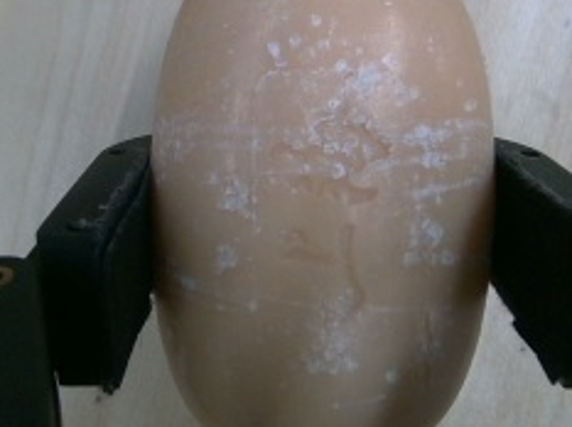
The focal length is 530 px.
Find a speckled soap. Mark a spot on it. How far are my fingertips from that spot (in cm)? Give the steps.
Where the fingertips would meet: at (315, 175), depth ≈ 11.4 cm
Speckled soap: at (325, 190), depth ≈ 7.2 cm
Ahead = object depth − fingertip depth = 7.2 − 11.4 = -4.2 cm
Right of the fingertips ≈ -0.2 cm
Down from the fingertips ≈ -0.1 cm
Straight-line distance = √(ahead² + right² + down²) = √((-4.2)² + (-0.2)² + (-0.1)²) = 4.2 cm
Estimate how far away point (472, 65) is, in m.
0.081
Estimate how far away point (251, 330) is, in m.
0.074
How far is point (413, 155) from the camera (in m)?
0.074
